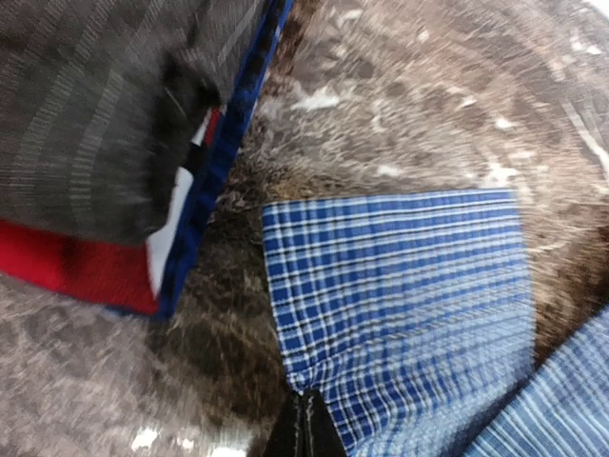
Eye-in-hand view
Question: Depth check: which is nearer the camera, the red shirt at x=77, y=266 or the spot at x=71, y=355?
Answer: red shirt at x=77, y=266

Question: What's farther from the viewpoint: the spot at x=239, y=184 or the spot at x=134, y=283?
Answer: spot at x=239, y=184

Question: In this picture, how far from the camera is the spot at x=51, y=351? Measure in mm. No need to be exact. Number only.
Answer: 106

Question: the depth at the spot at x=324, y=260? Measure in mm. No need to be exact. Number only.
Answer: 119

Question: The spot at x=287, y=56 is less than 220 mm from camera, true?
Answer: yes

